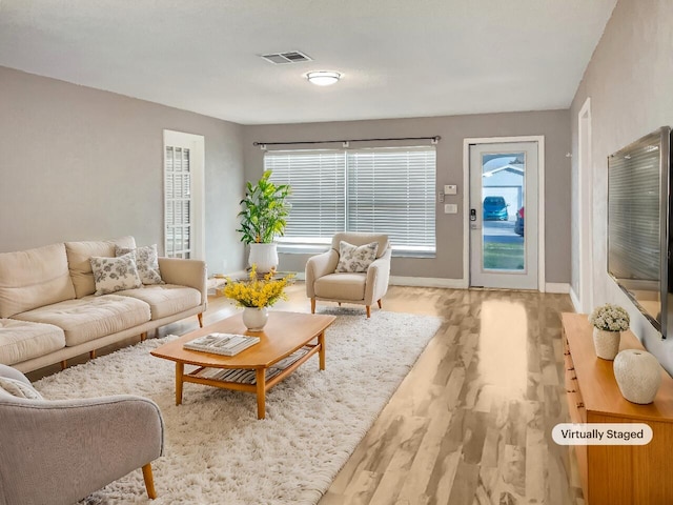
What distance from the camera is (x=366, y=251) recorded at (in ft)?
19.8

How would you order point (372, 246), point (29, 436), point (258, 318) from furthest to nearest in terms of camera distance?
point (372, 246)
point (258, 318)
point (29, 436)

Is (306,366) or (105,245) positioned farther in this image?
(105,245)

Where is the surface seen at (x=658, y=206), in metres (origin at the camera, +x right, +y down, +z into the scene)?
(1.25, -0.18, 2.06)

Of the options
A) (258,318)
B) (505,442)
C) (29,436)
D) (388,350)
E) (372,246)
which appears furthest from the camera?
(372,246)

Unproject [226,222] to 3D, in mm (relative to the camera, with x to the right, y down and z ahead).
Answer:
(-1663, -453, 8023)

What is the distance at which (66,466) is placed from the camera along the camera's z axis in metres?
1.89

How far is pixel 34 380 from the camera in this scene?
3764mm

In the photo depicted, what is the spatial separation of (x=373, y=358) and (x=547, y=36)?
8.91 ft

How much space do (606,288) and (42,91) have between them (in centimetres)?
507

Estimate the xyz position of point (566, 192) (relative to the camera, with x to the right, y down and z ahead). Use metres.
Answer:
(2.99, -0.79, 6.91)

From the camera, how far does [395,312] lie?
5871 millimetres

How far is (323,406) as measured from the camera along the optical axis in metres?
3.23

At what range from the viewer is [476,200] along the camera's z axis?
741 centimetres

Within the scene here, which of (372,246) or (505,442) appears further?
(372,246)

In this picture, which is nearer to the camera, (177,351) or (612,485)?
(612,485)

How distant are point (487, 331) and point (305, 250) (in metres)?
3.93

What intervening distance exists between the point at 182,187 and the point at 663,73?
600 centimetres

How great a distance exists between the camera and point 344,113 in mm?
7238

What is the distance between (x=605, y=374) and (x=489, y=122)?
547cm

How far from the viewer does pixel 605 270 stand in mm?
3641

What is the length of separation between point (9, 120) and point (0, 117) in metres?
0.09

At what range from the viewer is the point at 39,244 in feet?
16.3
